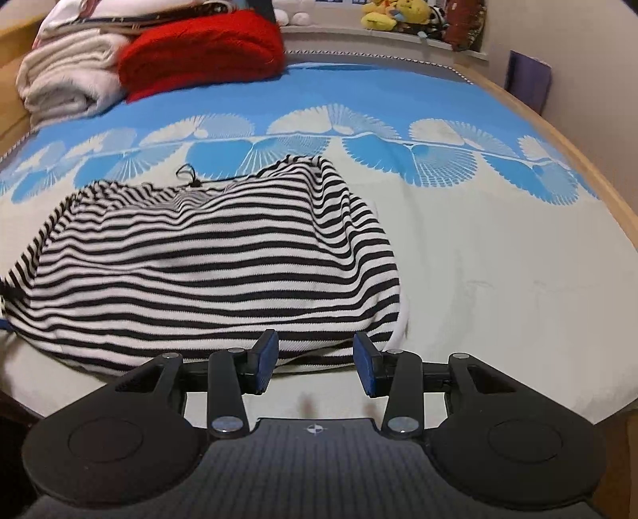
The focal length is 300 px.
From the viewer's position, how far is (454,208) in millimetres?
380

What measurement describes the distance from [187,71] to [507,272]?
1.00m

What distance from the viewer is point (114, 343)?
21.1 cm

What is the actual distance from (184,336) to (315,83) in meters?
0.80

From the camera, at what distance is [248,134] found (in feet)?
1.69

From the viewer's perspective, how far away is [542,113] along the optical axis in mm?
882

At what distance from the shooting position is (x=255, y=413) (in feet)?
0.68

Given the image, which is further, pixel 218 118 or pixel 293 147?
pixel 218 118

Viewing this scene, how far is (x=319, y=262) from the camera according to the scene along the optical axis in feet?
0.90

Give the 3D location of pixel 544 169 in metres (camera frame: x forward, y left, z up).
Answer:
(0.472, -0.475, 0.210)

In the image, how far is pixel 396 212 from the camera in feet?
1.21

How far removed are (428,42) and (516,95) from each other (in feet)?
1.50

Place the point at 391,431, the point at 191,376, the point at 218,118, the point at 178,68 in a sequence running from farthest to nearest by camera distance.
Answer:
the point at 178,68 → the point at 218,118 → the point at 191,376 → the point at 391,431

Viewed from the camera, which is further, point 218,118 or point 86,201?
point 218,118

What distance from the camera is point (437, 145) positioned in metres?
0.50

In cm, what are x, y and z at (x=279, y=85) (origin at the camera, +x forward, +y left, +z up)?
(73.5, 11.3, 52.6)

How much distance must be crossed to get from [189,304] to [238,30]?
0.84m

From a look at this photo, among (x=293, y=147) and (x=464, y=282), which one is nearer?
(x=464, y=282)

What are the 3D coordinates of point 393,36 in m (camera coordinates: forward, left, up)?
(0.993, -0.328, 1.030)

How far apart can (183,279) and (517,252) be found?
39.4 centimetres

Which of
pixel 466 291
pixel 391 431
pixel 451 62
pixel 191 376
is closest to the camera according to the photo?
pixel 391 431

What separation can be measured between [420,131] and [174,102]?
0.68 m

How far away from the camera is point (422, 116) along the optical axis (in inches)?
23.53
